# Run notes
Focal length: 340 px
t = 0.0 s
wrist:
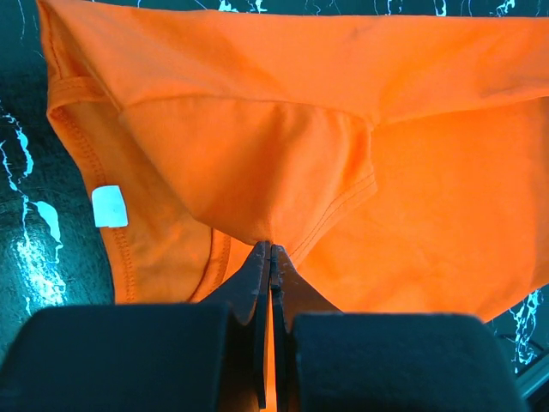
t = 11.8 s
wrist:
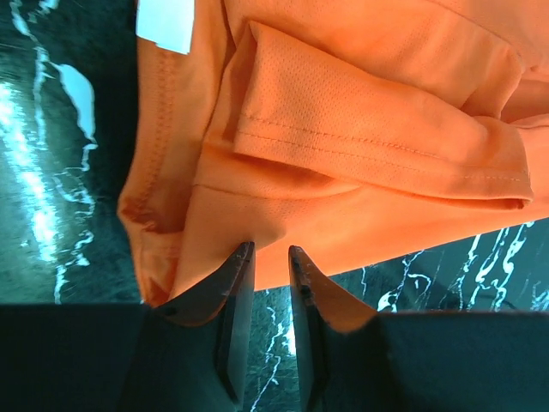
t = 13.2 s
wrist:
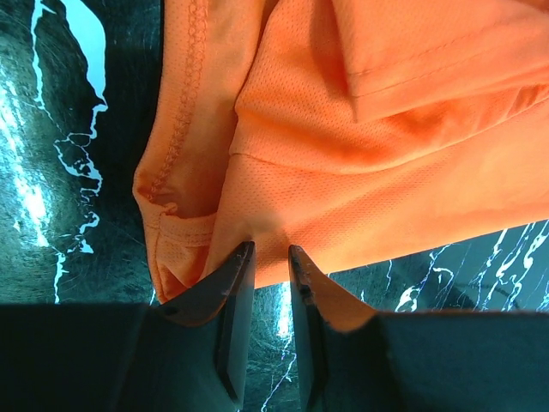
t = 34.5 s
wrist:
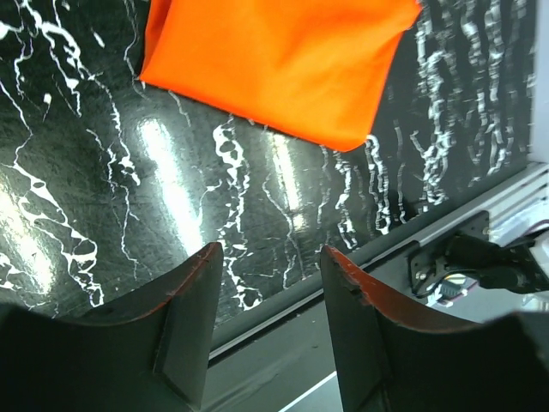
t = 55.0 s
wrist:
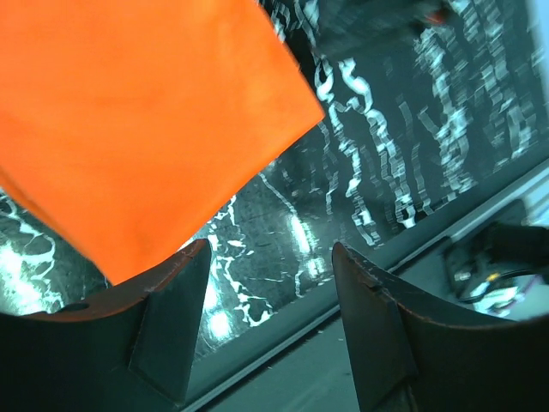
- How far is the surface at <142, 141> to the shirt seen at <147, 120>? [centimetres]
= 1.5
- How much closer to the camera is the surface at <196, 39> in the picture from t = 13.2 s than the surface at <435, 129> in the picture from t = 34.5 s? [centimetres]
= 36.5
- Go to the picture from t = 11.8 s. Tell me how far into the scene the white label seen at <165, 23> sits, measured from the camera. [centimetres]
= 11.7
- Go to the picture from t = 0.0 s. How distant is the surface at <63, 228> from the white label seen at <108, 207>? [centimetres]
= 3.1
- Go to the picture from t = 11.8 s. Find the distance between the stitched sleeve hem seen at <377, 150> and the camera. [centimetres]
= 14.7
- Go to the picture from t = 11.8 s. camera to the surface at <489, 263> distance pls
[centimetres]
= 32.9
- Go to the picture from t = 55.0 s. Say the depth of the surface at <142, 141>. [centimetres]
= 22.9
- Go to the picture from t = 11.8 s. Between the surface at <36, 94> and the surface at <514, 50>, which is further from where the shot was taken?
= surface at <514, 50>
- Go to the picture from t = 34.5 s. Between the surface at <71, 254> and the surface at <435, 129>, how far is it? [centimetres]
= 46.6
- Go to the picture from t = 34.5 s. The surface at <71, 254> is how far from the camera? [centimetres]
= 27.9
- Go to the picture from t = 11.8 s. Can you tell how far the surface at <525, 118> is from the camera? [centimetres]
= 22.0
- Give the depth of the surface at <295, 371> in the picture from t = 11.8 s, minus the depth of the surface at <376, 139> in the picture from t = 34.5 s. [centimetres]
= -15.6
